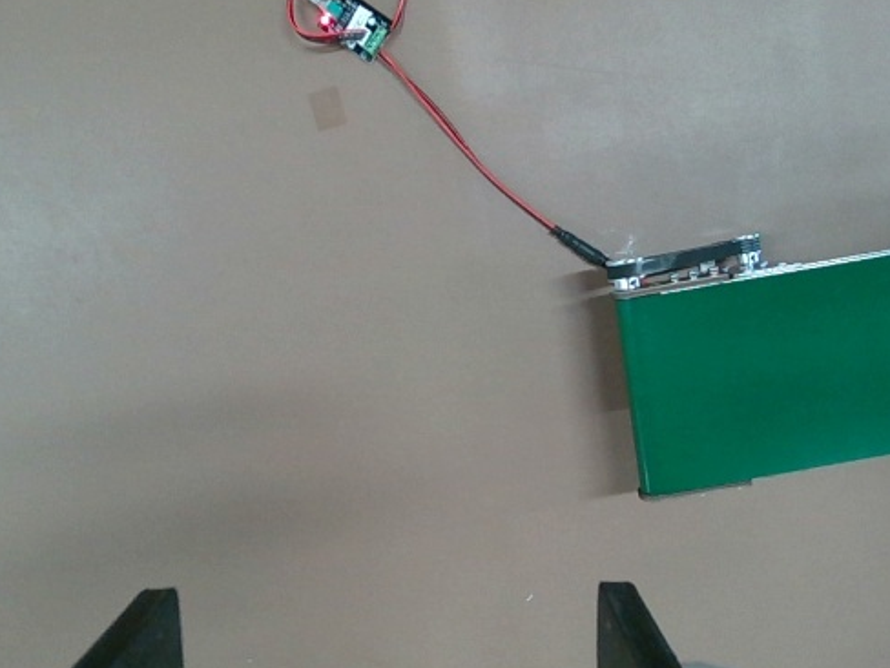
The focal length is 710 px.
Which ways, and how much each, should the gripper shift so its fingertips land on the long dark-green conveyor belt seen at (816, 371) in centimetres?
28.3 cm to the right; 0.5 cm up; 34.6 cm forward

